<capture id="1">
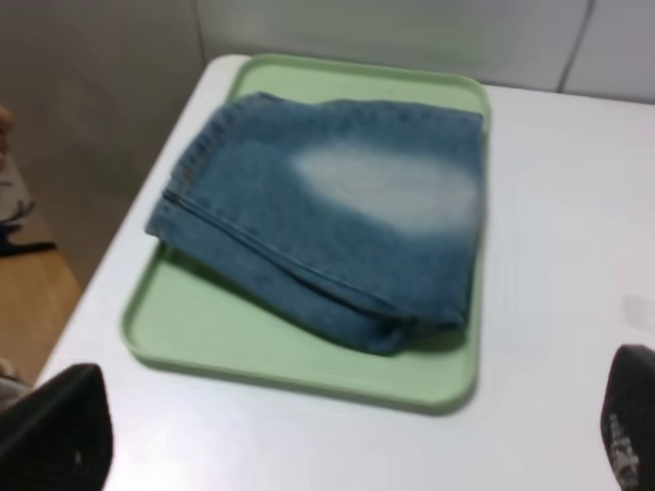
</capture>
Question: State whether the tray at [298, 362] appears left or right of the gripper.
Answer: left

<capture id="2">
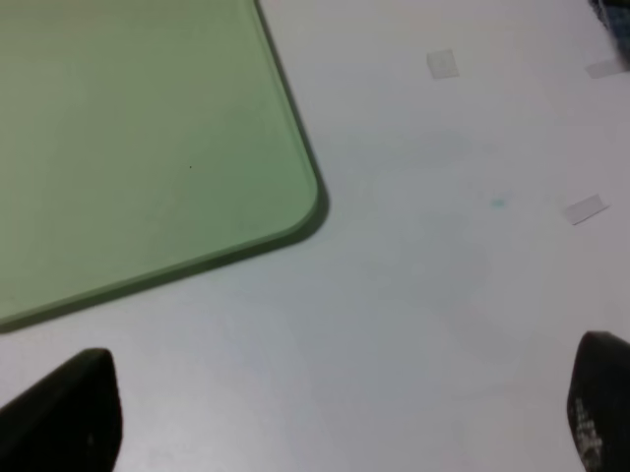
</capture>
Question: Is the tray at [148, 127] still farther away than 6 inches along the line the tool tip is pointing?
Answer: yes

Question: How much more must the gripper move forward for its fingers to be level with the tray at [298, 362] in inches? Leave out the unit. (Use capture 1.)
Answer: 10.3

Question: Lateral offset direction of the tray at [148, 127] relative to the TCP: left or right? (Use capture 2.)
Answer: left

